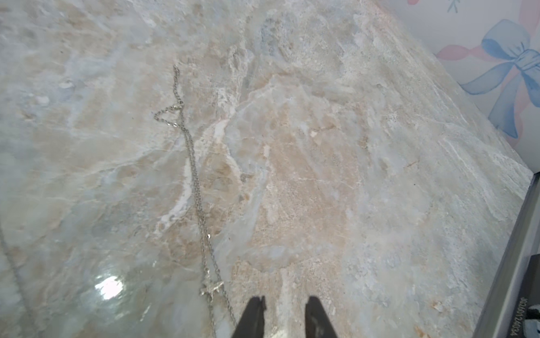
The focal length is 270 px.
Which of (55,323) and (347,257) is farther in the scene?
(347,257)

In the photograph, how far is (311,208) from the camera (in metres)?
0.208

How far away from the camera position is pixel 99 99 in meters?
0.182

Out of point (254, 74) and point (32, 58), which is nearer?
point (32, 58)

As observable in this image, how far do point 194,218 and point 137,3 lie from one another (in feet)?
0.594

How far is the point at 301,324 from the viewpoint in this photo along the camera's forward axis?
0.558 ft

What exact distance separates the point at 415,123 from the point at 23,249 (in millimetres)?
354

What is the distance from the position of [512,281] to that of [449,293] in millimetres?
98

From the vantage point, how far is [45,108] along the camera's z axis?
0.167 metres

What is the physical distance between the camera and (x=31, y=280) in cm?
13.4

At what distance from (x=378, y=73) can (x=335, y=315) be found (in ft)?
0.885

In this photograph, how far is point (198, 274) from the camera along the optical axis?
16.1 centimetres

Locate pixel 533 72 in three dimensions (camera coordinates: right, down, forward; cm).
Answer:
(39.7, -13.6, 37.7)

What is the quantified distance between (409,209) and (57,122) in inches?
10.87

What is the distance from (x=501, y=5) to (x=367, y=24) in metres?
0.209

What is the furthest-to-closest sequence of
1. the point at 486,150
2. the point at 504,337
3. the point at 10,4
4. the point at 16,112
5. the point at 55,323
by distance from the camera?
the point at 486,150
the point at 504,337
the point at 10,4
the point at 16,112
the point at 55,323

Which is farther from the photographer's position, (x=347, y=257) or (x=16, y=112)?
(x=347, y=257)

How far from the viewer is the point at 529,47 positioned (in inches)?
14.54

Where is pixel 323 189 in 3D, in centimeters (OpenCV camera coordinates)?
(4.4, 1.5, 22.0)

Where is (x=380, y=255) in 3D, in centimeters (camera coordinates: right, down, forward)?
(8.8, 6.4, 21.4)

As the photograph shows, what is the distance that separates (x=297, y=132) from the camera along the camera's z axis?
235 millimetres

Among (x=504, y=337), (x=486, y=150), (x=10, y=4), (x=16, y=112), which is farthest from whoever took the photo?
(x=486, y=150)

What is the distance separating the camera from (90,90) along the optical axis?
0.598 ft
